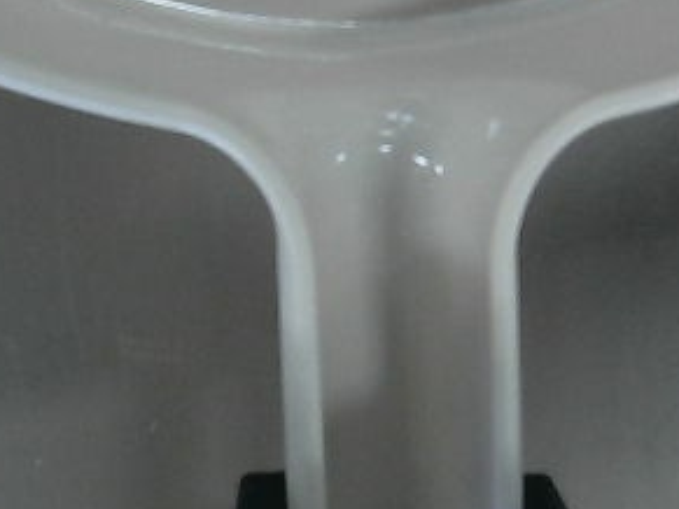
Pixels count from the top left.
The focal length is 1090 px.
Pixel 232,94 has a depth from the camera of 148 mm.
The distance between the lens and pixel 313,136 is 146 mm.
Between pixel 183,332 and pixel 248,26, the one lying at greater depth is pixel 183,332.
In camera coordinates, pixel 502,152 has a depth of 144 mm.
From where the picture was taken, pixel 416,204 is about 145 mm away.
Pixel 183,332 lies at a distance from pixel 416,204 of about 117 mm.
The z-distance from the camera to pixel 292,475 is 143 mm.
